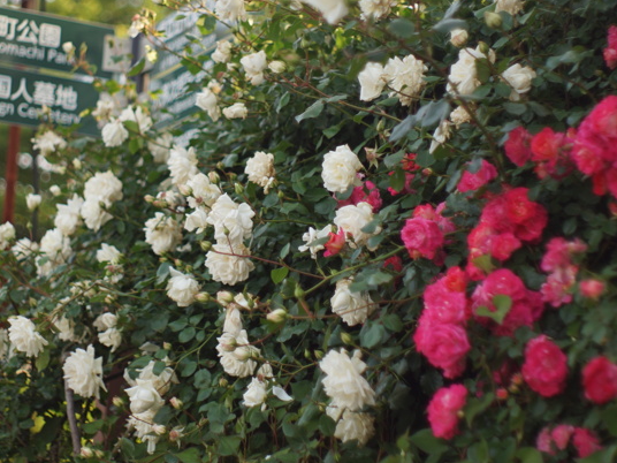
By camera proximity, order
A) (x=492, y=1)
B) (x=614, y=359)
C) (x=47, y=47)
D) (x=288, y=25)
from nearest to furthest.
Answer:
(x=614, y=359) → (x=492, y=1) → (x=288, y=25) → (x=47, y=47)

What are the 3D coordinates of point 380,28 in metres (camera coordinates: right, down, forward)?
(0.17, -0.48, 2.03)

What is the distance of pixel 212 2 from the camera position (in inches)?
138

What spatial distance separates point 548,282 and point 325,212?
0.82m

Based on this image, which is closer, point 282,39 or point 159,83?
point 282,39

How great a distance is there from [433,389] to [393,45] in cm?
83

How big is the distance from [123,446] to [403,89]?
1.35 meters

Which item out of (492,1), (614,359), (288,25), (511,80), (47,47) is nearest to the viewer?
(614,359)

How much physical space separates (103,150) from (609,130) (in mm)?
2384

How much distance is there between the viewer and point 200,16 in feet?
9.66

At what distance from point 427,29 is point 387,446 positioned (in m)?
1.02

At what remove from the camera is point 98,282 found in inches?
115

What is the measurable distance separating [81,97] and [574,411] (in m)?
4.59

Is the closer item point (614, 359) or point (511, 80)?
point (614, 359)

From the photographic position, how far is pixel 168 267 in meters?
2.64

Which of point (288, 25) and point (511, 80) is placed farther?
point (288, 25)

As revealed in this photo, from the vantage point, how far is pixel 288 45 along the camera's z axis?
277 centimetres

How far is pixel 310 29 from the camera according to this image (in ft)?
9.12

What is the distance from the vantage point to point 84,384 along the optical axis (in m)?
2.75

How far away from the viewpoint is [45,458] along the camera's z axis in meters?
3.27

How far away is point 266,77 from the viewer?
269 cm

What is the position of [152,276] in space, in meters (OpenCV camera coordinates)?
(-0.53, 0.16, 2.91)

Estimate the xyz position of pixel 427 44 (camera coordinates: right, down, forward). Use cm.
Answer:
(28, -44, 201)
